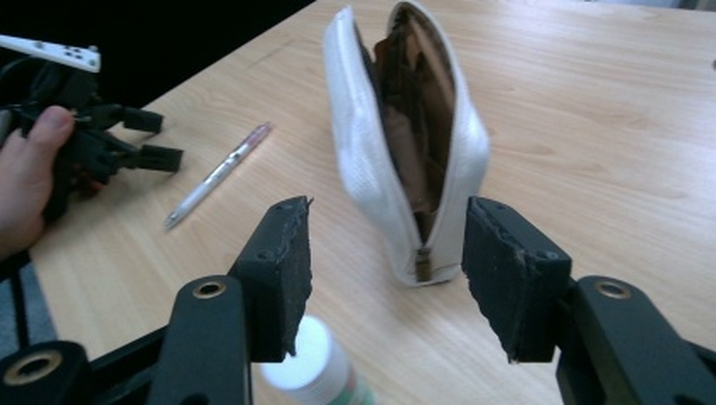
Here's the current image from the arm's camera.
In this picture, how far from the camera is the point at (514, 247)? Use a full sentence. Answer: Relative to the camera, the point at (514, 247) sits at a depth of 7 centimetres.
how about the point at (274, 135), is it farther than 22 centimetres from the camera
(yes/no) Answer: yes
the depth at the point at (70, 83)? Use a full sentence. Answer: The distance between the lens and the point at (70, 83) is 32 centimetres.
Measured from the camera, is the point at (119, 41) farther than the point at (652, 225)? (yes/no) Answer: yes
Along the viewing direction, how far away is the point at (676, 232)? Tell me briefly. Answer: The camera depth at the point at (676, 232) is 22 centimetres.
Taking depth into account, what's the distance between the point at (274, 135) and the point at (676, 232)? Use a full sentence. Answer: distance from the point at (274, 135) to the point at (676, 232) is roughly 33 centimetres
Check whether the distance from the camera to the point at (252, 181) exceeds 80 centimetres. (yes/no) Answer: no
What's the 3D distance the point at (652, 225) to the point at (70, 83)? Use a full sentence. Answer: The direct distance between the point at (652, 225) and the point at (70, 83) works out to 46 centimetres.
